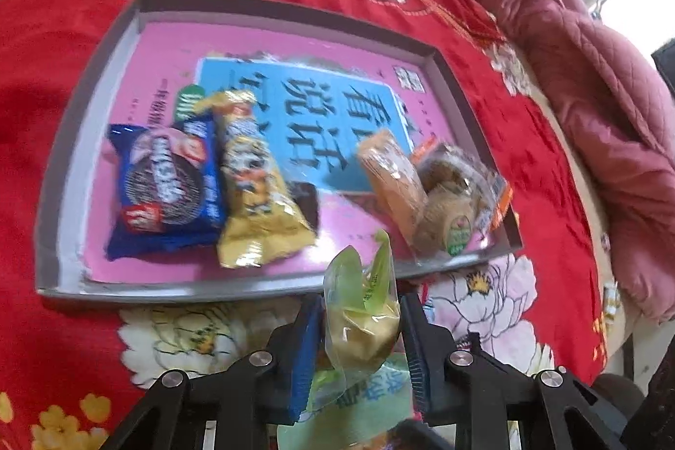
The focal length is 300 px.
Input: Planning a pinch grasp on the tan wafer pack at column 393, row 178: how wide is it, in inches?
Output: Somewhere near 1.2 inches.
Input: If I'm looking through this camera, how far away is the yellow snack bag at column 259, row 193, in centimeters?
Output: 12.0 centimeters.
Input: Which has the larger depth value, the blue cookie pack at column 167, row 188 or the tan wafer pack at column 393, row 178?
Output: The tan wafer pack.
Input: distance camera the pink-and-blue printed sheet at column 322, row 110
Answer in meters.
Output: Somewhere near 0.204 meters.
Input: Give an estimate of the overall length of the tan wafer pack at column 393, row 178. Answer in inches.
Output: Around 2.5 inches long.
